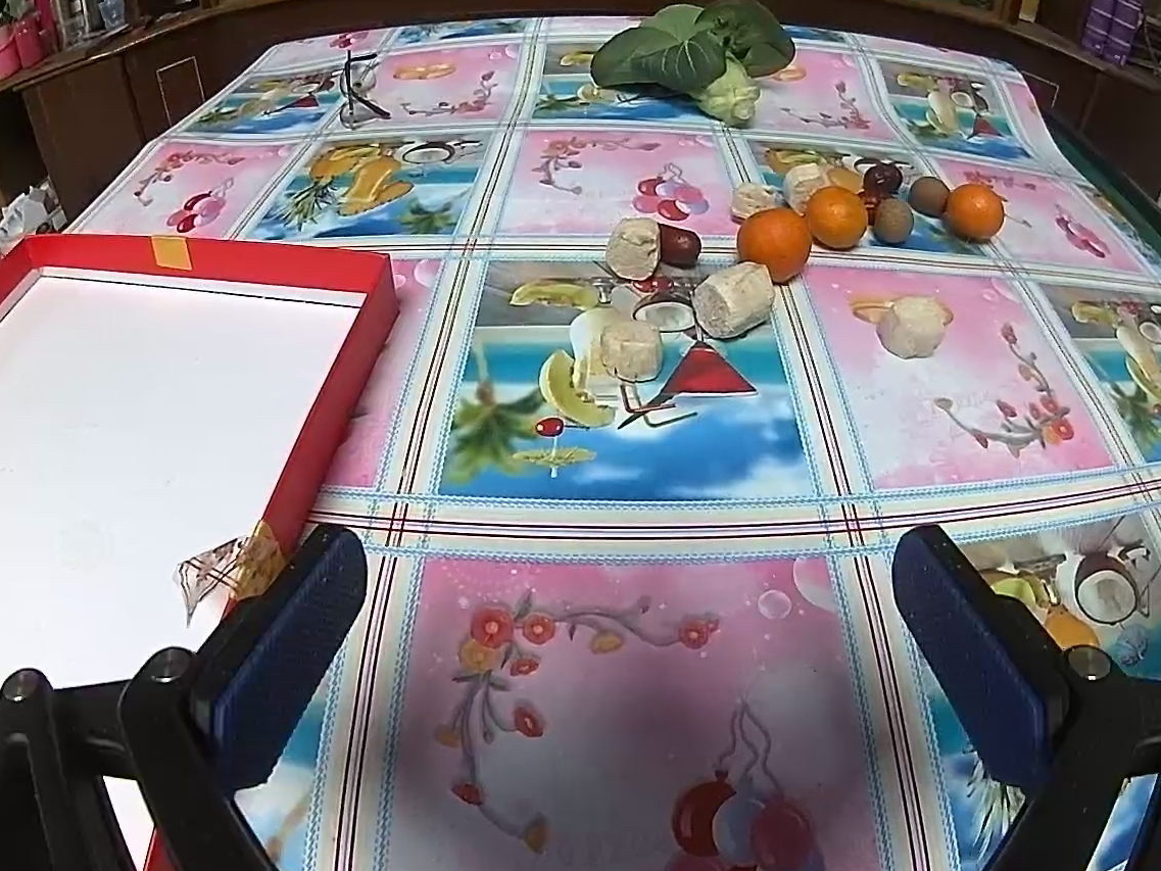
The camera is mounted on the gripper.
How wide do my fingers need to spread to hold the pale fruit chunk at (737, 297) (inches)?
1.2 in
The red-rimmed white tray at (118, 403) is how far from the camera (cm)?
18.6 cm
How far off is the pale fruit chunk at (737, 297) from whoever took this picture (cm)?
22.7 cm
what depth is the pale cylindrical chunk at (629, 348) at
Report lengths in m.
0.215 m
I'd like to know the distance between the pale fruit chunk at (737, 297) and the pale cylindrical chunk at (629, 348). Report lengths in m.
0.045 m
